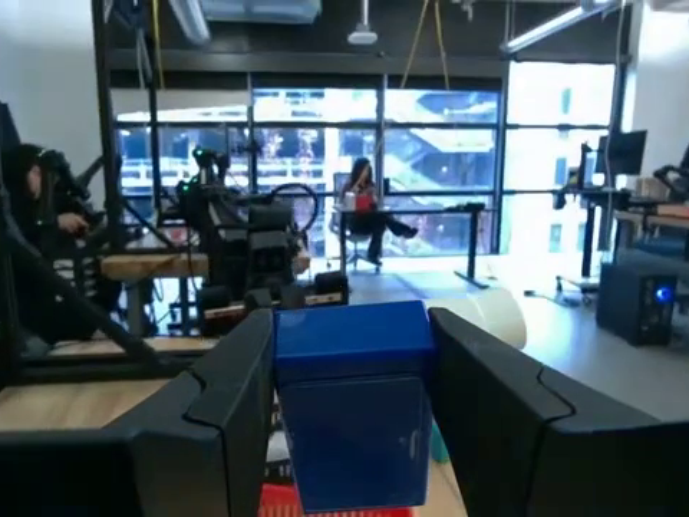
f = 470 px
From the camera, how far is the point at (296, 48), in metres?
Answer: That's 4.20 m.
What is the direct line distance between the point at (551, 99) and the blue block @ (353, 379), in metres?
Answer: 5.17 m
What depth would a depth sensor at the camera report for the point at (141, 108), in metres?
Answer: 3.86 m, roughly.
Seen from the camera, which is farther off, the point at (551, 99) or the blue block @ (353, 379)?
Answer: The point at (551, 99) sits farther back.
